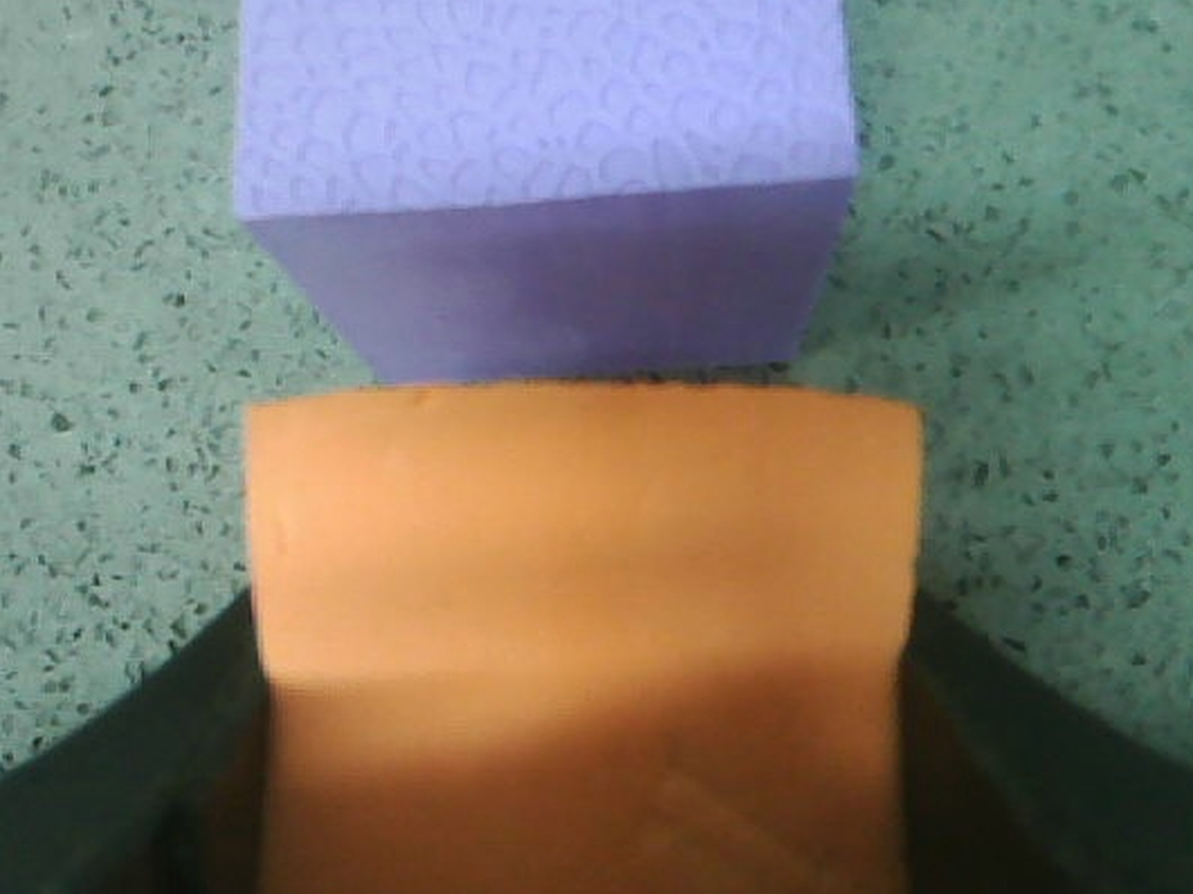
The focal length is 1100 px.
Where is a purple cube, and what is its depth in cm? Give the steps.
Location: (547, 111)
Endpoints: (239, 128), (852, 128)
Size in pixels = 852 - 239 = 613 px
True size ≈ 6.0 cm
Depth = focal length · true size / size in pixels = 1100 · 6.0 / 613 = 10.8 cm
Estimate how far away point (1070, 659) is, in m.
0.144
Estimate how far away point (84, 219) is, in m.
0.176
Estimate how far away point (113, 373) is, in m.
0.168
